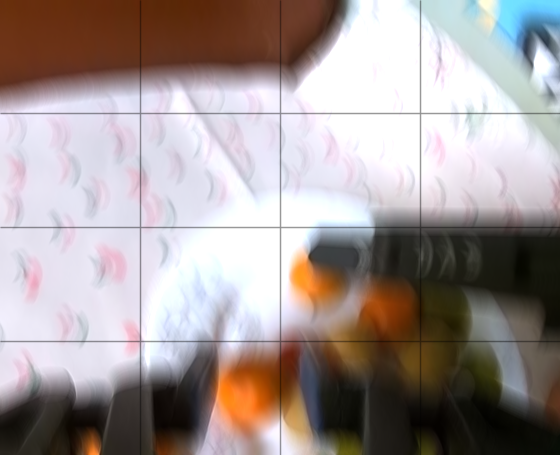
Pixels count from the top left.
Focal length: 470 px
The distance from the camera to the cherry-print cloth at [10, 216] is 23.0 cm.
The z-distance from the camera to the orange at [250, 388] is 17.6 cm.
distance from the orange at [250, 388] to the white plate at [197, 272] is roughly 7.4 cm
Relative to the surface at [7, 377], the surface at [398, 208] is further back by 16.0 cm.
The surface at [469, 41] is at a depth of 30.1 cm.
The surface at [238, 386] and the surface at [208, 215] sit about 12.4 cm from each other.
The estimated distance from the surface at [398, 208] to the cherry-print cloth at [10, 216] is 25.9 cm.
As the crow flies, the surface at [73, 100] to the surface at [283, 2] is 18.4 cm.
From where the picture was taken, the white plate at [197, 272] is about 23.0 cm away.
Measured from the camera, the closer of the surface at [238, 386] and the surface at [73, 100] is the surface at [238, 386].
